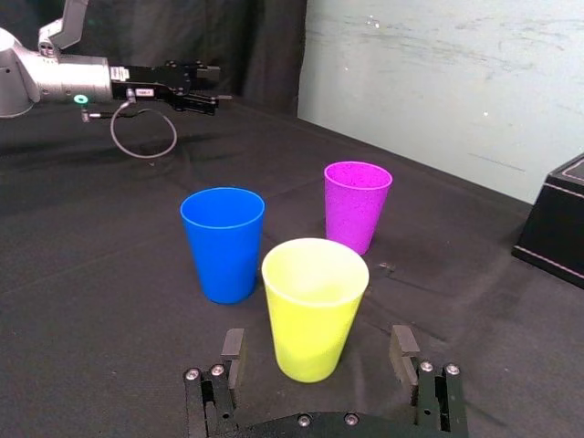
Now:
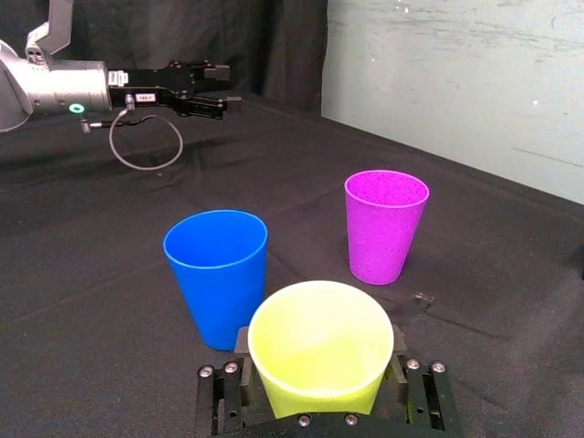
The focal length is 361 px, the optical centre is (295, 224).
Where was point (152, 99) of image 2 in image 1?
[151, 94]
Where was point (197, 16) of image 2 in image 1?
[183, 19]
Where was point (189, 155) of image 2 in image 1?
[178, 148]
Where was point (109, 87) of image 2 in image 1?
[111, 81]
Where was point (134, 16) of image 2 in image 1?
[122, 15]
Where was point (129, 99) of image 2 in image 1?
[130, 93]
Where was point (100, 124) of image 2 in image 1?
[99, 115]
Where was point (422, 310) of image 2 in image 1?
[385, 275]
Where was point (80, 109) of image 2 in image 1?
[84, 99]
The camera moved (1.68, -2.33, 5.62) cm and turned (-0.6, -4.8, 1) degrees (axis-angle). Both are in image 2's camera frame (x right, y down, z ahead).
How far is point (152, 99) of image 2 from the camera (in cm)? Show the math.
Same point in image 1: (151, 94)
Lens distortion: small
Without the rotation = (151, 94) rotated by (0.6, 4.8, -1) degrees = (182, 96)
Parallax in x = 182 - 152 = 30 px
Pixels from centre = 182 - 295 = -113 px
Depth = (focal length × move right - pixels from centre × move ahead) / parallax = (361 × 1.68 - (-113) × 5.62) / 30 = (606.48 - (-635.06)) / 30 = 1241.54 / 30 = 41.4 cm
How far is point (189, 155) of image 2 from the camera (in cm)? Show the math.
Same point in image 1: (178, 148)
Lens distortion: small
Without the rotation = (178, 148) rotated by (0.6, 4.8, -1) degrees = (209, 148)
Parallax in x = 209 - 189 = 20 px
Pixels from centre = 209 - 295 = -86 px
Depth = (focal length × move right - pixels from centre × move ahead) / parallax = (361 × 1.68 - (-86) × 5.62) / 20 = (606.48 - (-483.32)) / 20 = 1089.8 / 20 = 54.5 cm
